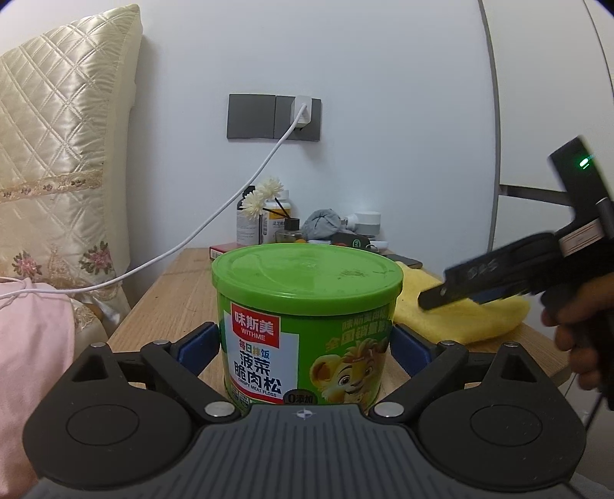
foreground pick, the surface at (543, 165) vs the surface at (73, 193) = the surface at (73, 193)
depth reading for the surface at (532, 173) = 46.8 cm
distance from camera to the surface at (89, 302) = 35.8 cm
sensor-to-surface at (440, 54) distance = 48.1 cm
